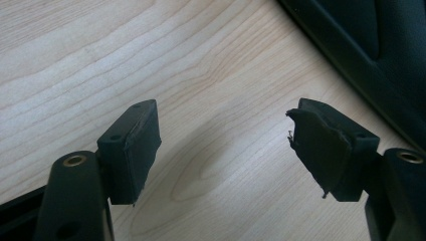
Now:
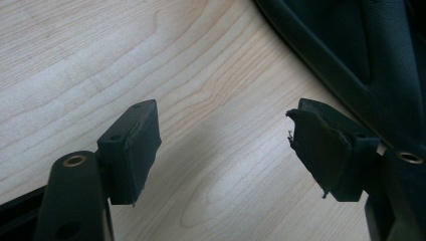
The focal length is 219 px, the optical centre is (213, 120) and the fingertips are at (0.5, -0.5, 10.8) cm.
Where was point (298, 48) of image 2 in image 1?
[306, 24]
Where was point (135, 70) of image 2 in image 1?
[131, 42]
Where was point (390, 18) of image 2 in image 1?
out of view
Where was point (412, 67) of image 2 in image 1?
[424, 41]
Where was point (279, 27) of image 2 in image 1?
[286, 1]
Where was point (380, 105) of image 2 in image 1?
[387, 85]
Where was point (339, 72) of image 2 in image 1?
[345, 50]
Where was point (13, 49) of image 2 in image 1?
[9, 15]
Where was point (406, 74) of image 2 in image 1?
[418, 49]
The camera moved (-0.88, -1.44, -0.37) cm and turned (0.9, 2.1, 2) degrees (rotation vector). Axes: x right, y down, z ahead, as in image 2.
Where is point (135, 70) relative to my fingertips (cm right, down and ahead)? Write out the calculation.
Match in image 1: (131, 42)
Lens distortion: small
With the camera's turn undone = (131, 42) rotated by (-0.9, -2.1, -2) degrees = (120, 48)
Disparity in y = 48 - 70 = -22 px
Pixels from centre = 48 - 120 = -72 px
Depth = (focal length × move down - pixels from centre × move ahead) / disparity = (219 × (-1.44) - (-72) × (-0.37)) / (-22) = (-315.36 - 26.64) / (-22) = -342 / (-22) = 15.5 cm
Right of the camera = (x - centre x) × depth / focal length = (135 - 213) × 15.5 / 219 = -5.5 cm
Down from the camera = (y - centre y) × depth / focal length = (70 - 120) × 15.5 / 219 = -3.5 cm
Offset = (right, down, depth) - fingertips = (-5.5, -3.5, 15.5) - (0.5, -0.5, 10.8) = (-6.0, -3.0, 4.7) cm
Between the fingers? no
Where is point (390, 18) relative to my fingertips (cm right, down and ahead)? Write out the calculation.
Match in image 1: out of view, so can't triangulate
Depth by eye ≈ 15.8 cm
Right of the camera ≈ 12.9 cm
Down from the camera ≈ -7.5 cm
Offset = (right, down, depth) - fingertips = (12.9, -7.5, 15.8) - (0.5, -0.5, 10.8) = (12.4, -7.0, 5.0) cm
Between the fingers? no
